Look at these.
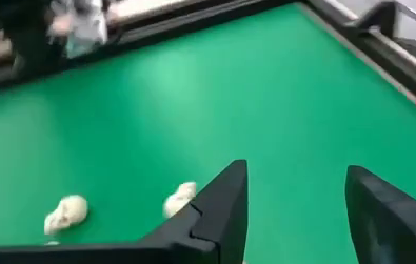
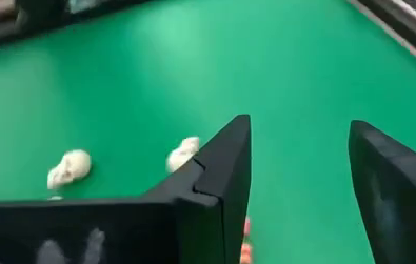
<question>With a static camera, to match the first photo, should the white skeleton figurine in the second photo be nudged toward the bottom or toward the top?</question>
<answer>toward the bottom</answer>
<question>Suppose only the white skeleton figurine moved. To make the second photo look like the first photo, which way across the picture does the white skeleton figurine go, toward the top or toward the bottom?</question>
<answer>toward the bottom</answer>
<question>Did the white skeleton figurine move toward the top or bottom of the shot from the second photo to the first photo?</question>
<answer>bottom</answer>
